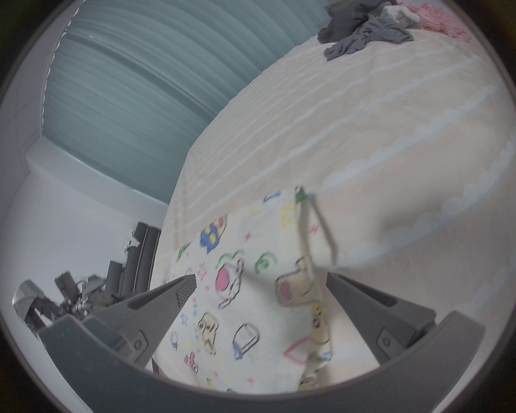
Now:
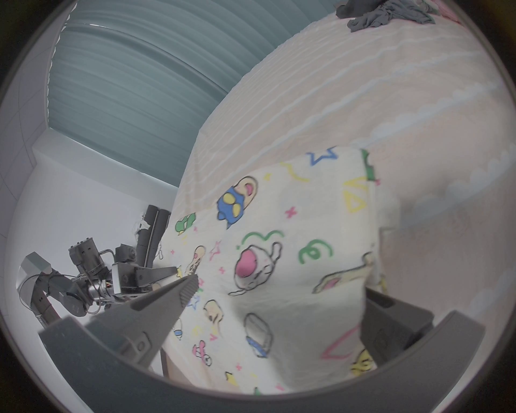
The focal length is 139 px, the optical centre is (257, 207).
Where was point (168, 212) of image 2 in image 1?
[158, 230]
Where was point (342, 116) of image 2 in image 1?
[303, 161]
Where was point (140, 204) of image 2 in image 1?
[130, 221]
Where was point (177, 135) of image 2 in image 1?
[168, 154]
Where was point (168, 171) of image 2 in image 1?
[158, 189]
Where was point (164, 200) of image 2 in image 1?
[154, 218]
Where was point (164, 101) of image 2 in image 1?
[155, 120]
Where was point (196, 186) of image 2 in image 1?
[183, 211]
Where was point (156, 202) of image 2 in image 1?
[146, 219]
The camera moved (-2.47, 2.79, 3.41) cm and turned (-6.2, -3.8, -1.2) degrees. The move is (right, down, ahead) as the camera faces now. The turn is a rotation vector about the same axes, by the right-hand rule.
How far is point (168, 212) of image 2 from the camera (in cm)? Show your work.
Match in image 1: (158, 230)
Lens distortion: too large to triangulate
Depth ≈ 184.2 cm
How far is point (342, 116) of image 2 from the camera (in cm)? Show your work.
Match in image 1: (303, 161)
Lens distortion: too large to triangulate
Depth ≈ 12.6 cm
